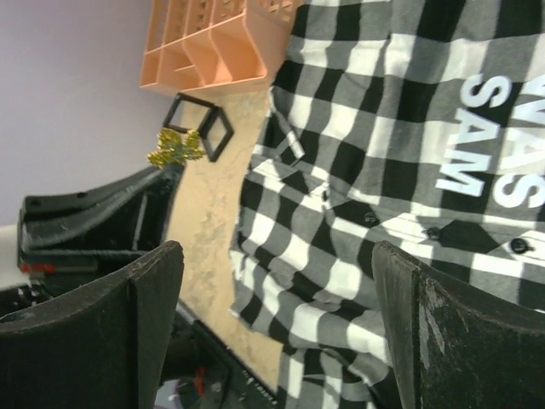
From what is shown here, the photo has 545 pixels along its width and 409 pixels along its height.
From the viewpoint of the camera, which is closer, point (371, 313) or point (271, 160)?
point (371, 313)

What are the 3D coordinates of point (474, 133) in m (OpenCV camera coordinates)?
(0.173, -0.061, 0.311)

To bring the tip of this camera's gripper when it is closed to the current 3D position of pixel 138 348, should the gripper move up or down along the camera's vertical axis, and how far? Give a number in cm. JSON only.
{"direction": "down", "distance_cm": 2.3}

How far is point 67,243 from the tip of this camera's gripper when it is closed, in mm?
198

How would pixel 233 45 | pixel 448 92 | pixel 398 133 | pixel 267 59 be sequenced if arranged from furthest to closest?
pixel 233 45 → pixel 267 59 → pixel 398 133 → pixel 448 92

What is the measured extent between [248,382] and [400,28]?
1.518 ft

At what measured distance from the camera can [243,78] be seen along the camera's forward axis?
54.6 cm

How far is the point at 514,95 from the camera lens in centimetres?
29.2

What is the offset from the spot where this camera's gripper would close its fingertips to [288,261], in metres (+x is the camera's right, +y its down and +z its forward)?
(0.018, 0.053, 0.311)

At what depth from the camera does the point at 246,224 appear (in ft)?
1.76

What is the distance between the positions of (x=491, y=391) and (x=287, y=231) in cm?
40.9

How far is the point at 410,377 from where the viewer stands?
0.355 feet

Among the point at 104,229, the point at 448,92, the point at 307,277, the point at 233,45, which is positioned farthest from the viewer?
the point at 233,45

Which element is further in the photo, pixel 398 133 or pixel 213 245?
pixel 213 245

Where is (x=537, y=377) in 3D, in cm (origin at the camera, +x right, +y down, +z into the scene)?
(4.1, 2.7, 5.5)

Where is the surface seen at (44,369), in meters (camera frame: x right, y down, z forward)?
(-0.039, 0.028, 0.063)

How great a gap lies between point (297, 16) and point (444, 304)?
45.8 centimetres

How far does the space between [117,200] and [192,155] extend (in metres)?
0.07

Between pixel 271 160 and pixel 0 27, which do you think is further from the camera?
pixel 0 27

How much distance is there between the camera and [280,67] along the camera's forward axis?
490 mm

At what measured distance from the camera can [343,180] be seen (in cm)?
39.7

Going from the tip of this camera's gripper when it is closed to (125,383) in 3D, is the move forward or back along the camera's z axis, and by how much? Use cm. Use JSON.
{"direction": "back", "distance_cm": 5.4}

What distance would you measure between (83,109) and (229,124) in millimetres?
291

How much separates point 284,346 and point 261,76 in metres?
0.37

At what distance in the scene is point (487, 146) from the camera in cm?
30.4

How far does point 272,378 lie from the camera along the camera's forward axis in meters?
0.47

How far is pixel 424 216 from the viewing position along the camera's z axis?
0.33 meters
